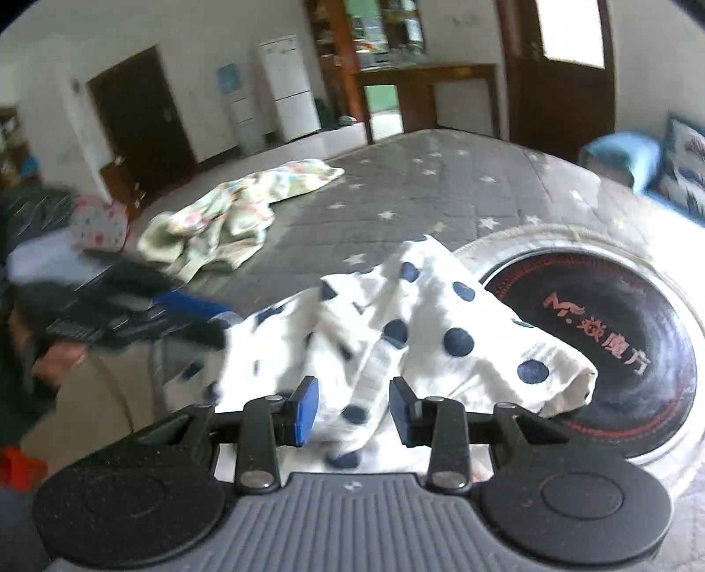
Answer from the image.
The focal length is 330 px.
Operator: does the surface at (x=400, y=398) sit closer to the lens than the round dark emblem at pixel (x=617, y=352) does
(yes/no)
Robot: Yes.
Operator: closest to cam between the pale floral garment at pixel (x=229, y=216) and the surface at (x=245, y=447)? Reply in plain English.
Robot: Checking the pale floral garment at pixel (x=229, y=216) against the surface at (x=245, y=447), the one with less depth is the surface at (x=245, y=447).
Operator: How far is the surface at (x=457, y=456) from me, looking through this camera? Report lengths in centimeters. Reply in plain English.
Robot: The depth of the surface at (x=457, y=456) is 6.5 cm.
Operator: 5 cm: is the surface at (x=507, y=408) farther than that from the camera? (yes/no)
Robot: Yes.
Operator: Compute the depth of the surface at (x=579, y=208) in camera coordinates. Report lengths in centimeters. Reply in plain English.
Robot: Measured from the camera, the surface at (x=579, y=208) is 37.3 cm away.
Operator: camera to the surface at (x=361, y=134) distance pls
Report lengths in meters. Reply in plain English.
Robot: The camera is separated from the surface at (x=361, y=134) by 3.424 m.
